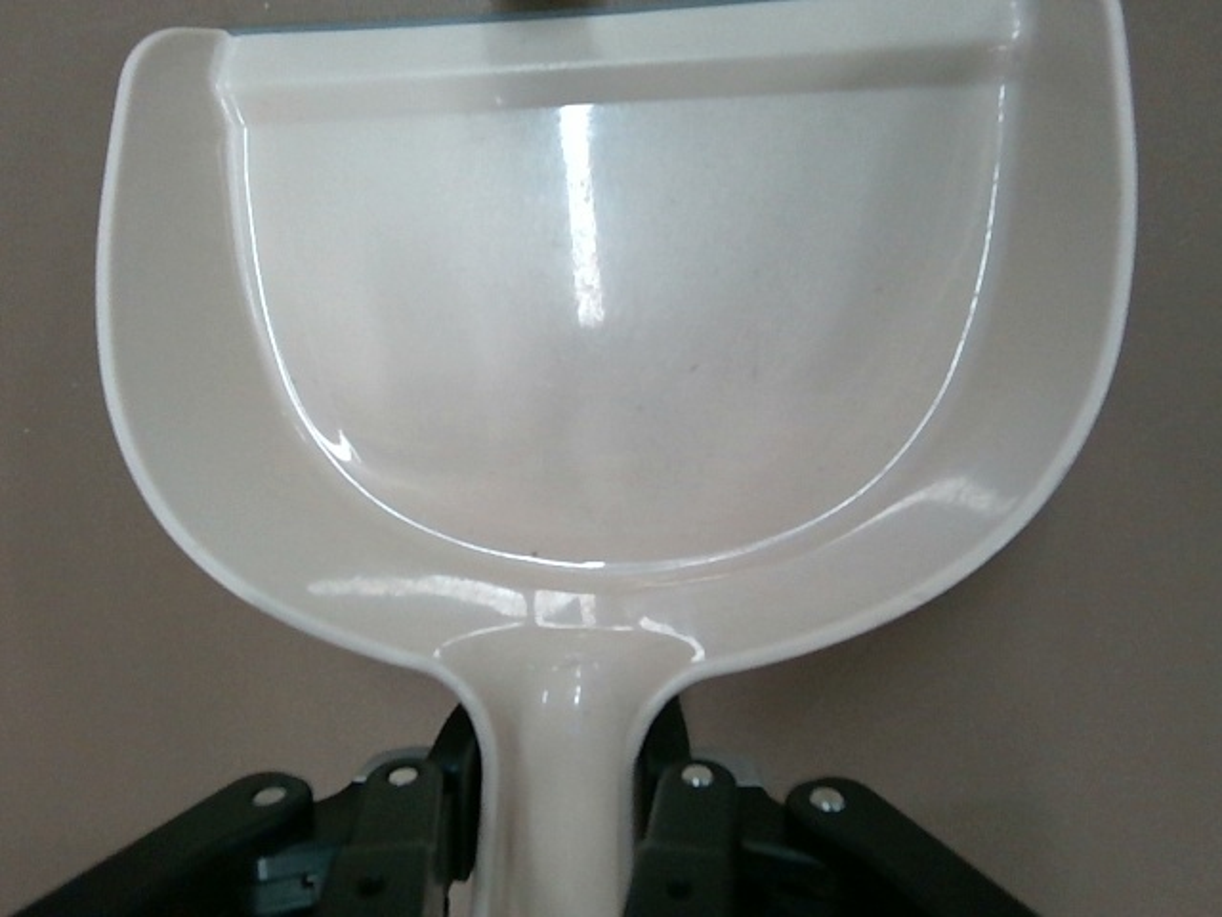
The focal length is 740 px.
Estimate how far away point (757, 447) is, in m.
0.194
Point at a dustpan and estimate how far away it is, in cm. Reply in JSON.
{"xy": [583, 363], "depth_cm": 19.8}
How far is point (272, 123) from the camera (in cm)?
20.5
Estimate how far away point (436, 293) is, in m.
0.201
